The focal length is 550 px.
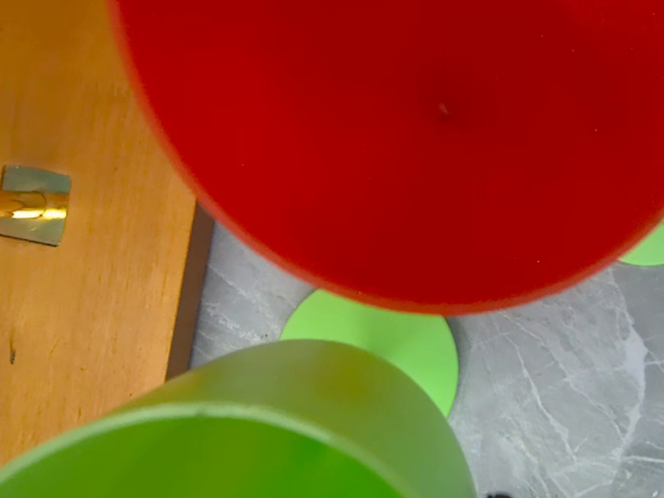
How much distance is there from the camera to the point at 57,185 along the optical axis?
241 millimetres

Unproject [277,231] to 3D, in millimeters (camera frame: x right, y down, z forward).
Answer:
(-6, -2, 78)

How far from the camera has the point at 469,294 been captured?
0.070 metres

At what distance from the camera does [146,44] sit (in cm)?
7.7

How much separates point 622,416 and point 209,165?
214 mm

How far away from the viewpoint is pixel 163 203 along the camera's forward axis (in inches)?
9.17

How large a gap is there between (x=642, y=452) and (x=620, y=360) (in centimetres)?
4.0

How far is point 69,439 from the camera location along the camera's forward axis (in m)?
0.081

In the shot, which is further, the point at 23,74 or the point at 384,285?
the point at 23,74

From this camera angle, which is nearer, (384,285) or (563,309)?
(384,285)

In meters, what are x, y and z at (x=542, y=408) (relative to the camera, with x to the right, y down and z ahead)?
(0.091, 0.065, 0.227)

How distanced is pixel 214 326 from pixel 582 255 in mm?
204

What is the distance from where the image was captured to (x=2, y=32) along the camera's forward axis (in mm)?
241

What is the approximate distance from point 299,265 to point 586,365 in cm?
19.3

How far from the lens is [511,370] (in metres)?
0.228

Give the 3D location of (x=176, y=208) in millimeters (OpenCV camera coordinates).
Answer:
(-55, -15, 232)

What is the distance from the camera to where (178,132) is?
77 mm

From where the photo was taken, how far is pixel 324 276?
72mm

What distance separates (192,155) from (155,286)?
16.7 cm

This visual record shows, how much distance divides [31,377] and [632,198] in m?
0.239
